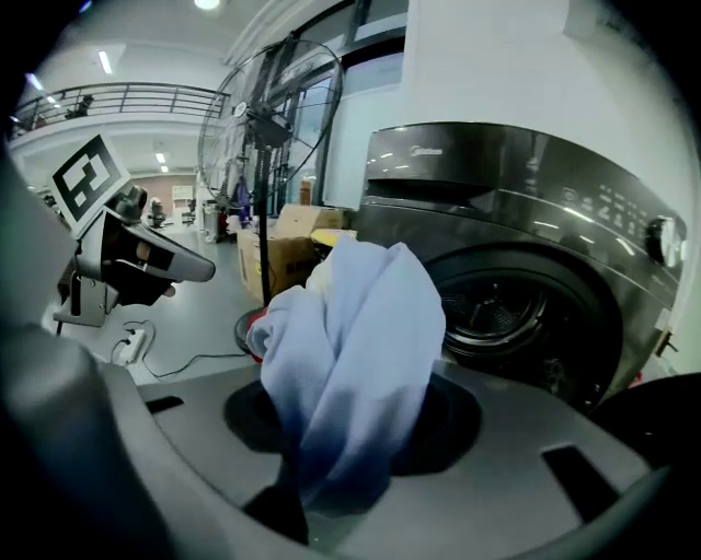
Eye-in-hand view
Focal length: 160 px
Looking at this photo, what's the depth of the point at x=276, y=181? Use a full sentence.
Looking through the camera, the point at x=276, y=181 is about 203.5 centimeters away.
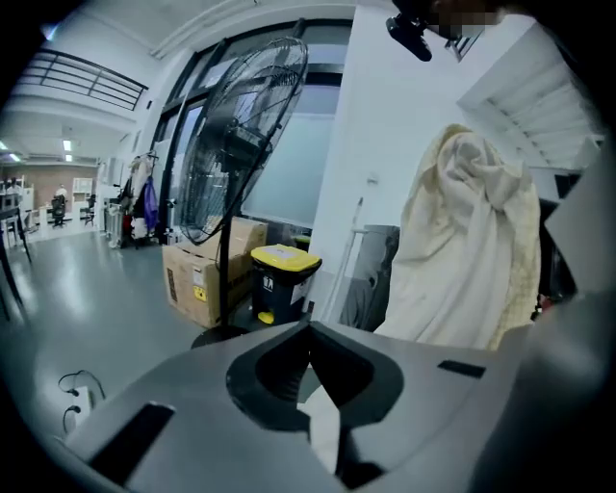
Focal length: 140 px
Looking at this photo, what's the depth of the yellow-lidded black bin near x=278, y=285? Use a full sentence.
Looking through the camera, the yellow-lidded black bin near x=278, y=285 is about 87.8 centimeters away.
